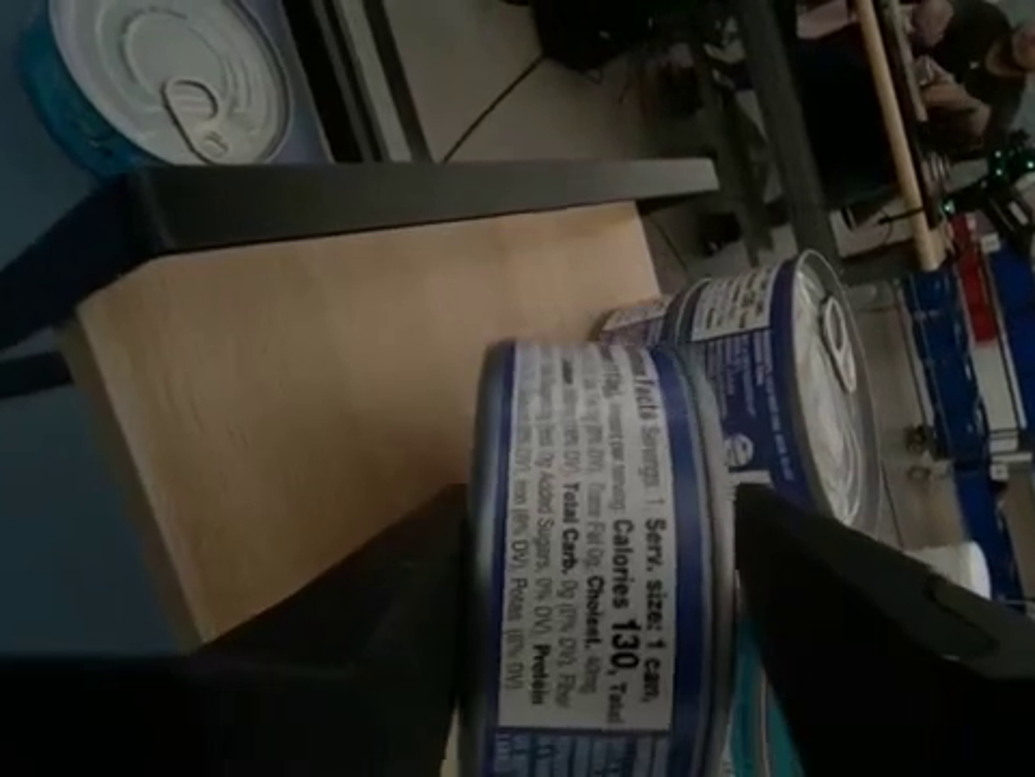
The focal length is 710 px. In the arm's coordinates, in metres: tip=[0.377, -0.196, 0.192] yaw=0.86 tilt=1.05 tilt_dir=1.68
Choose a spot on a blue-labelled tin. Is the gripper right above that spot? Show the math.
Blue-labelled tin: pixel (596, 564)
Going straight down, the gripper lands at: (105, 572)
Error right in the picture ≈ -0.021 m (measured in the arm's xy plane; from this camera angle, the point appears right of the landing spot)
Error up in the picture ≈ -0.010 m
Picture right, in the arm's axes = (cos(yaw), sin(yaw)) = (cos(0.86), sin(0.86)) = (0.652, 0.758)
Picture up, in the arm's axes = (-sin(yaw), cos(yaw)) = (-0.758, 0.652)
Move = error right × picture right + error up × picture up = -0.021 × (0.652, 0.758) + (-0.010) × (-0.758, 0.652) = (-0.006, -0.022) m
Target = tip + move = (0.377, -0.196) + (-0.006, -0.022) = (0.371, -0.218) m
Length of the move = √((-0.006)² + (-0.022)²) = 0.023 m
Lined up (within 0.02 m)? 0.023 ≥ 0.02, so no
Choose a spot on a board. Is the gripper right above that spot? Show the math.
Board: pixel (339, 370)
Going straight down, the gripper lands at: (105, 572)
Error right in the picture ≈ -0.015 m (measured in the arm's xy plane; from this camera angle, the point appears right of the landing spot)
Error up in the picture ≈ 0.032 m
Picture right, in the arm's axes = (cos(yaw), sin(yaw)) = (cos(0.86), sin(0.86)) = (0.652, 0.758)
Picture up, in the arm's axes = (-sin(yaw), cos(yaw)) = (-0.758, 0.652)
Move = error right × picture right + error up × picture up = -0.015 × (0.652, 0.758) + 0.032 × (-0.758, 0.652) = (-0.034, 0.009) m
Target = tip + move = (0.377, -0.196) + (-0.034, 0.009) = (0.343, -0.187) m
Length of the move = √((-0.034)² + 0.009²) = 0.035 m
Lined up (within 0.02 m)? 0.035 ≥ 0.02, so no
